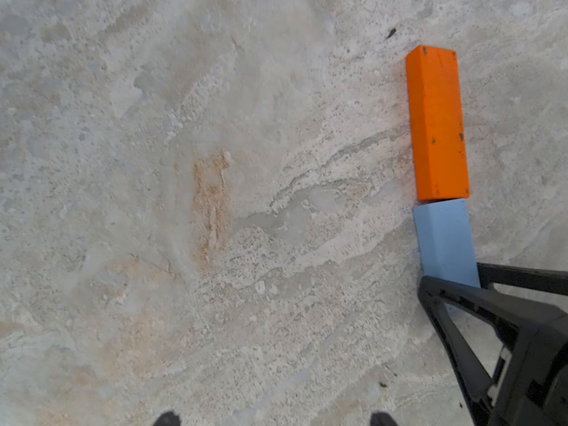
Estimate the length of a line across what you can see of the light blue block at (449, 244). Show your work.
True size ≈ 3.2 cm
Edge pixels: (420, 250), (472, 241)
Apparent size = √((472 − 420)² + (250 − 241)²) = 53 px
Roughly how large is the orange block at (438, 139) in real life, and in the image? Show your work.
True size ≈ 8.8 cm
Edge pixels: (429, 47), (444, 198)
Apparent size = √((444 − 429)² + (198 − 47)²) = 152 px
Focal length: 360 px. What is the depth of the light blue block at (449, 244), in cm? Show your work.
Depth = focal length × true size / apparent size = 360 × 3.2 / 53 = 21.7 cm
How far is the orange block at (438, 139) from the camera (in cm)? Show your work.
Depth = focal length × true size / apparent size = 360 × 8.8 / 152 = 20.8 cm
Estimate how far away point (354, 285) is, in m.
0.206
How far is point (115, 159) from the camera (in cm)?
17.2
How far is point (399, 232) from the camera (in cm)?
22.0
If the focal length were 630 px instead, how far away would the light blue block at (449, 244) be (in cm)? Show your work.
Depth = focal length × true size / apparent size = 630 × 3.2 / 53 = 38.0 cm
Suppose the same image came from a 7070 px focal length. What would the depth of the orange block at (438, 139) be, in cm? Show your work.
Depth = focal length × true size / apparent size = 7070 × 8.8 / 152 = 409.3 cm
